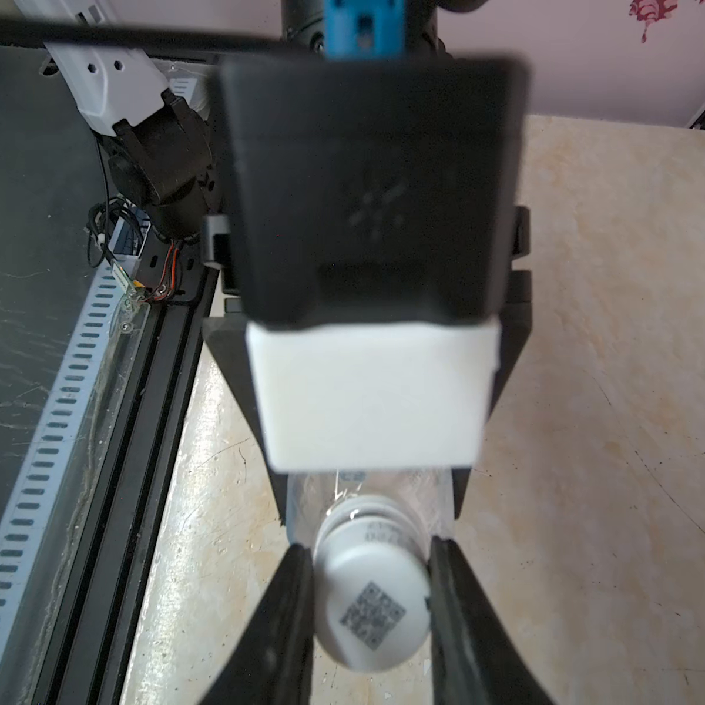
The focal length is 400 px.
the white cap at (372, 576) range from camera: 90mm
